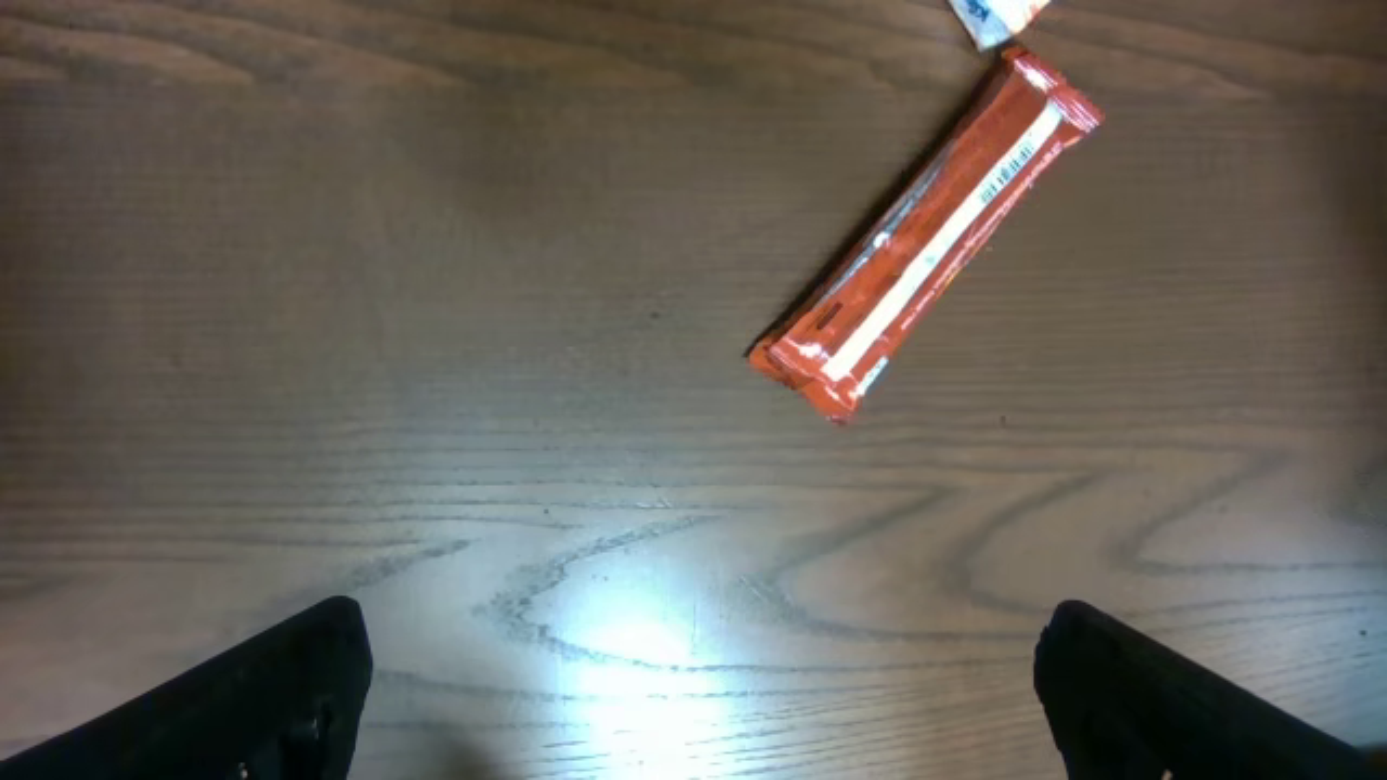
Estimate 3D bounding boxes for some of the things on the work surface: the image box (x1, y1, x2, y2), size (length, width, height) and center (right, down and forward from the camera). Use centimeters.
- red snack bar wrapper: [750, 46, 1103, 422], [17.3, 4.8, 2.9], [9.7, -6.6, 30.1] cm

